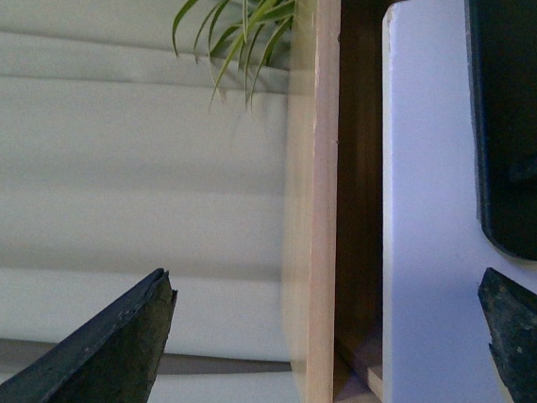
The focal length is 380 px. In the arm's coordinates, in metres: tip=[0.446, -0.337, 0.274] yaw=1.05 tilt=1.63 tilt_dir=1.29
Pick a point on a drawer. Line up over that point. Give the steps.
Drawer: pixel (427, 220)
Going straight down, the gripper lands at: (410, 280)
Gap right in the picture ≈ 0.013 m
Gap up in the picture ≈ -0.011 m (measured parallel to the ground, though from here the point appears above the landing spot)
Picture right, in the arm's axes = (cos(yaw), sin(yaw)) = (cos(1.05), sin(1.05)) = (0.498, 0.867)
Picture up, in the arm's axes = (-sin(yaw), cos(yaw)) = (-0.867, 0.498)
Move = gap right × picture right + gap up × picture up = 0.013 × (0.498, 0.867) + (-0.011) × (-0.867, 0.498) = (0.016, 0.006) m
Target = tip + move = (0.446, -0.337) + (0.016, 0.006) = (0.462, -0.331) m
Distance to move = √(0.016² + 0.006²) = 0.017 m
Already lined up (within 0.02 m)? 0.017 < 0.02, so yes
